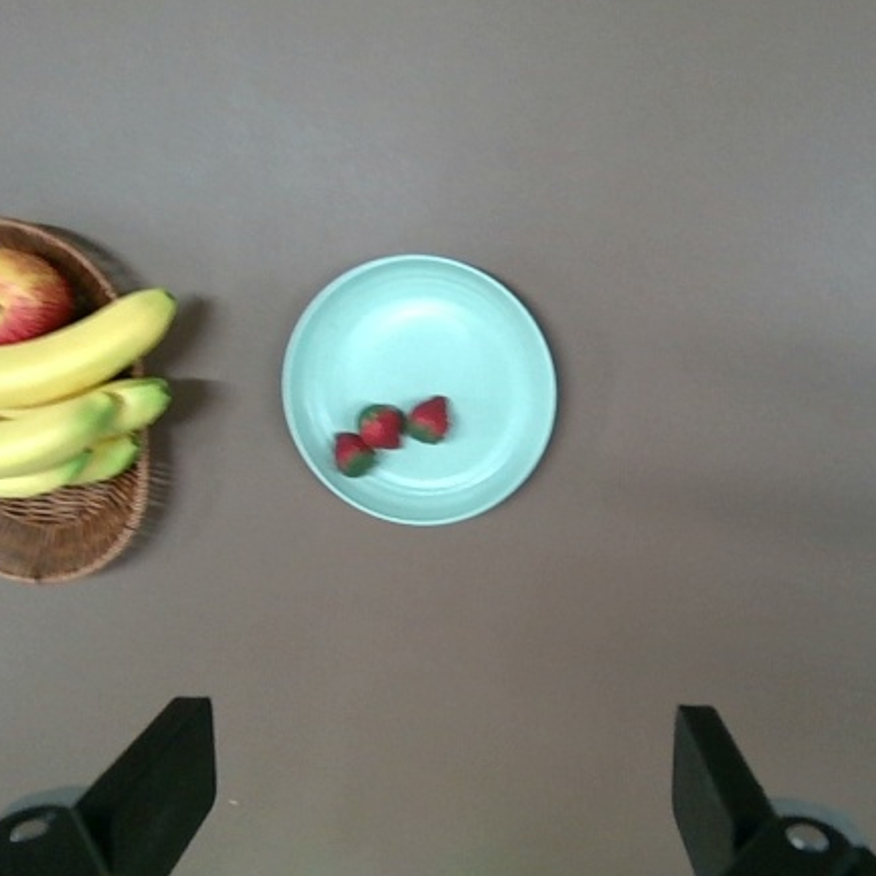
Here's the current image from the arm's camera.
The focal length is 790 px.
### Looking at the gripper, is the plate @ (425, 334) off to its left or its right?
left

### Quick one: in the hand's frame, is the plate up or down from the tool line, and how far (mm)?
113 mm up

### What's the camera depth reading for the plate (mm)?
582 mm

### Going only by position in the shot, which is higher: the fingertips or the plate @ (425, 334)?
the plate @ (425, 334)

